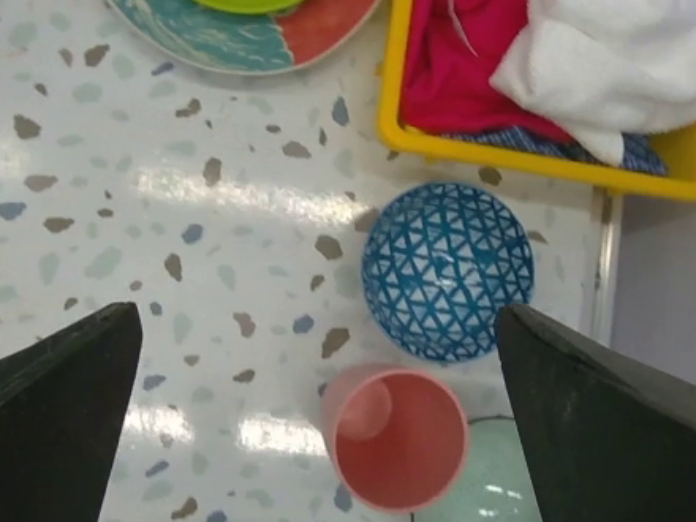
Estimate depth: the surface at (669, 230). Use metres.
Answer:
0.490 meters.
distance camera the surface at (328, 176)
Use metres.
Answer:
0.451 meters.
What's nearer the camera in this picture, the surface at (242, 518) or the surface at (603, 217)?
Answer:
The surface at (242, 518).
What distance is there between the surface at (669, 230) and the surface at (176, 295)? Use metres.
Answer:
0.377 meters.
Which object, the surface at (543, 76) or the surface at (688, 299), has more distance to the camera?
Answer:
The surface at (688, 299).
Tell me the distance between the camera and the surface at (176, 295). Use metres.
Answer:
0.427 meters.
